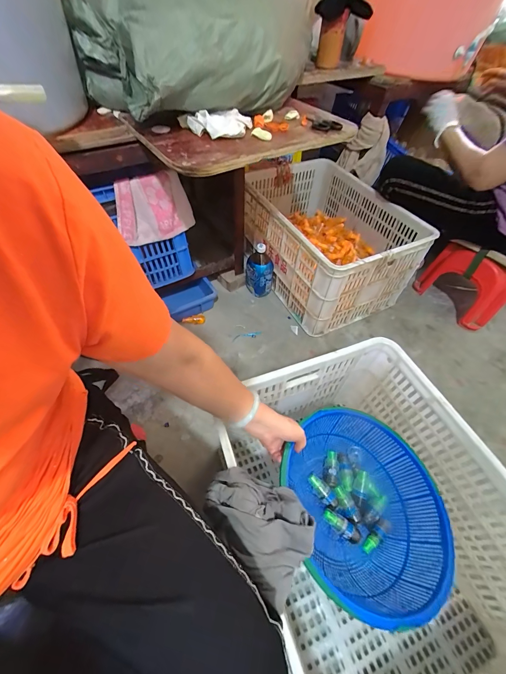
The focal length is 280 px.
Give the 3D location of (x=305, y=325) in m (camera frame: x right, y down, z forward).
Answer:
(0.186, -0.041, 1.008)

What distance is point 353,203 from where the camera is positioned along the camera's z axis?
111.8cm

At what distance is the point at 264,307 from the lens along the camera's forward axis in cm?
110.7

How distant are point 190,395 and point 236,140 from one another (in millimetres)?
518

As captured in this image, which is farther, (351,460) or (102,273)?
(351,460)

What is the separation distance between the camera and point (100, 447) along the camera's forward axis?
0.375 metres

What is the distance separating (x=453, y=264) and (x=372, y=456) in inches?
31.10

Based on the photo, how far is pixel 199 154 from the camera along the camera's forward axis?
1.752ft

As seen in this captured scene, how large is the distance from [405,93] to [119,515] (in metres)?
1.372

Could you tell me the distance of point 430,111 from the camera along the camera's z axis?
3.115ft

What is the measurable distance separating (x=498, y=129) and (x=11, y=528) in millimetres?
1861

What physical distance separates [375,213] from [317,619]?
3.837 ft

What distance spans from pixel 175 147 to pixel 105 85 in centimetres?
26.7

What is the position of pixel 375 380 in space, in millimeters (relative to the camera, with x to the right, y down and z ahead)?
(304, 108, 704)

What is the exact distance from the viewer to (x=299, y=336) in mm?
1006

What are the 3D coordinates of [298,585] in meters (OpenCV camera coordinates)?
(0.096, 0.530, 0.603)

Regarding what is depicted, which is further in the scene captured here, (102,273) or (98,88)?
(98,88)

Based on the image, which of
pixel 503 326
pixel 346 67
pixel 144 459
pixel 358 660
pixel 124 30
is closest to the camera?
pixel 144 459

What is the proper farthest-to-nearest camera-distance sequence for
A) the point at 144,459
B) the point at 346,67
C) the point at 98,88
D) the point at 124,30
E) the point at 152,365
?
the point at 346,67, the point at 98,88, the point at 124,30, the point at 144,459, the point at 152,365

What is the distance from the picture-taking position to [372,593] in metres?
0.497

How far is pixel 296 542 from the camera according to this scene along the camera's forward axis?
0.400 meters

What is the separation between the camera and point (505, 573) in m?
0.500

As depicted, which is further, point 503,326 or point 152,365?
point 503,326
